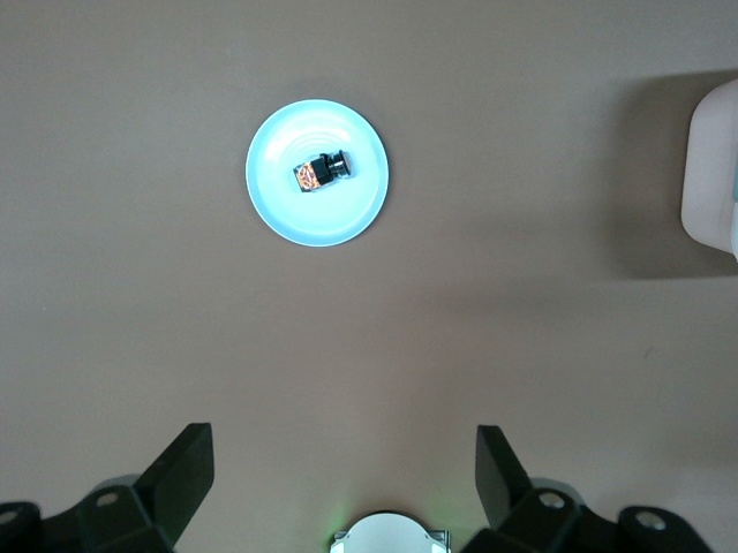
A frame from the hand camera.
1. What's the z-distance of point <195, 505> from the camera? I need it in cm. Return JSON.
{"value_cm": 13.4}
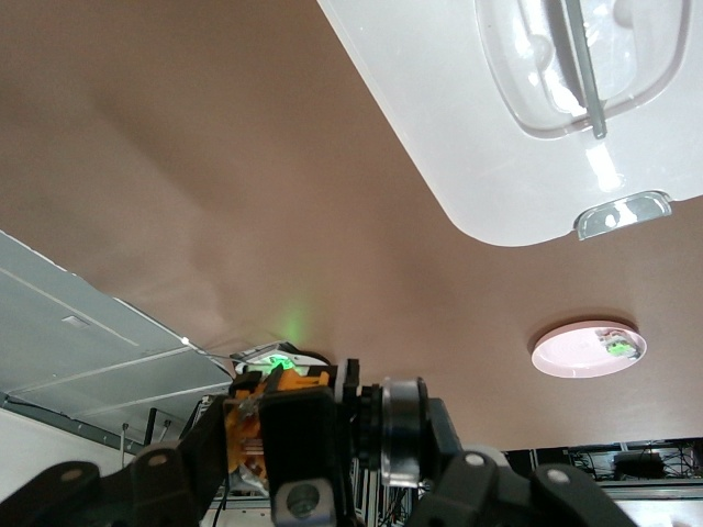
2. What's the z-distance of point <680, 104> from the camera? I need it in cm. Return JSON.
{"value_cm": 25.7}
